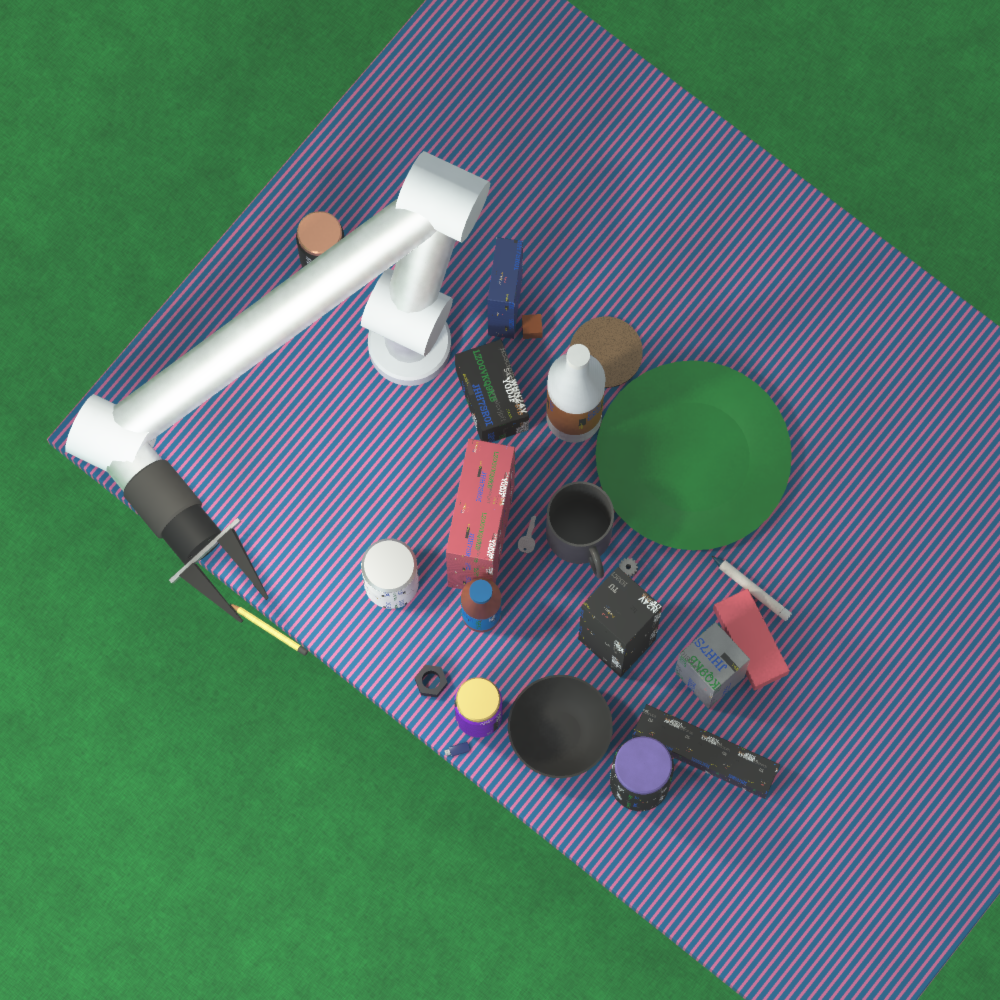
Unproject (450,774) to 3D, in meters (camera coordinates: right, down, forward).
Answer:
(-0.079, 0.436, 5.830)

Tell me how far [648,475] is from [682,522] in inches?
3.19

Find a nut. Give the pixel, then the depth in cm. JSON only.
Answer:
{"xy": [435, 671], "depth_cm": 492.1}

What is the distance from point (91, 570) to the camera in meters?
5.909

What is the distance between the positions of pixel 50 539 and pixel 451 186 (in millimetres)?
1463

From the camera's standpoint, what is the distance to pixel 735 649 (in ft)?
15.815

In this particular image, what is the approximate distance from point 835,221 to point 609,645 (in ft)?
2.350

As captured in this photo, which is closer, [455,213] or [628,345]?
[455,213]

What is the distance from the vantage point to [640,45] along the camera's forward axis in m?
6.121

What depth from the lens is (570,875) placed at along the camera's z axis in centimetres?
579.1

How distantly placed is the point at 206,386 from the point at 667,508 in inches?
25.81

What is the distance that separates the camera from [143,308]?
6013 mm

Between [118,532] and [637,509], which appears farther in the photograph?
[118,532]

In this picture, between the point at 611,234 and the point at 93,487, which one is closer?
the point at 611,234

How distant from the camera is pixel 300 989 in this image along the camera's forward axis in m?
5.749

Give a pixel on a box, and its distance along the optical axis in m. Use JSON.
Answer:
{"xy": [505, 287], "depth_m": 4.892}

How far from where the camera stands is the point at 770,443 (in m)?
5.005

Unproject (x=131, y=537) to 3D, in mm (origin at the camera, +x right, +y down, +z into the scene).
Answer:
(-594, 60, 5922)

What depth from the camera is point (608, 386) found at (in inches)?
198.11
